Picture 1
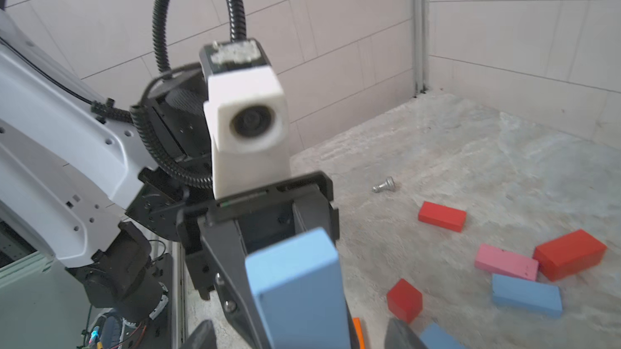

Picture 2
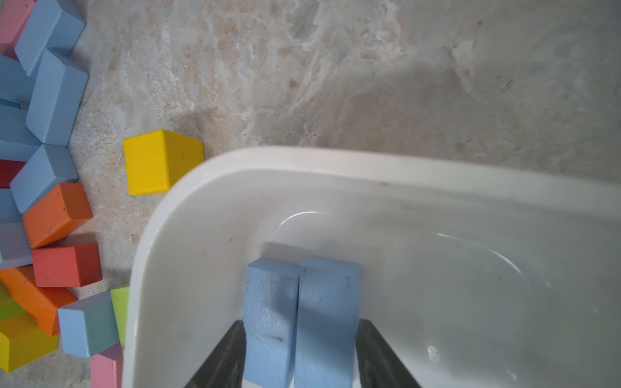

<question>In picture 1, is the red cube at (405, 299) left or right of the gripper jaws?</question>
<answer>right</answer>
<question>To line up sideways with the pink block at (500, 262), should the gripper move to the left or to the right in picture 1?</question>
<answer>right</answer>
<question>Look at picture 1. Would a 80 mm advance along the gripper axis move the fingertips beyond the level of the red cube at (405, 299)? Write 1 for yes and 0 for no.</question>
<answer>0</answer>
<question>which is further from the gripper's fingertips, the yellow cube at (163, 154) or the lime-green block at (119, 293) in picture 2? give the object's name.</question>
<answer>lime-green block</answer>
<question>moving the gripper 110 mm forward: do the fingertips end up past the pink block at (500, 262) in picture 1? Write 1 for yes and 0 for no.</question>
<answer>0</answer>
